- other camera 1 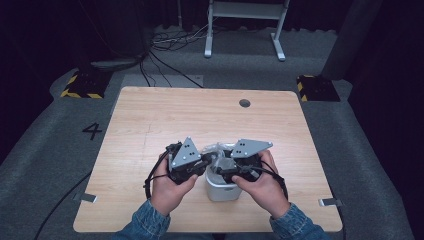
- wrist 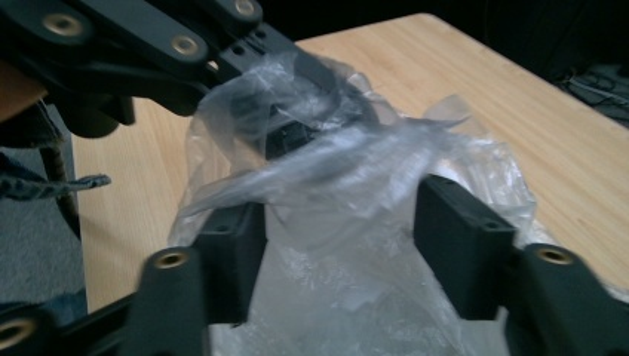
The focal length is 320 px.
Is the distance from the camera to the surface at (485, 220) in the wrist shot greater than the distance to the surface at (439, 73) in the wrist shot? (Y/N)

N

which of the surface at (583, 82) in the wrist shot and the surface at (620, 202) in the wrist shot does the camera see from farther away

the surface at (583, 82) in the wrist shot

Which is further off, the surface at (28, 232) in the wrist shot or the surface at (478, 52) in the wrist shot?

the surface at (28, 232) in the wrist shot

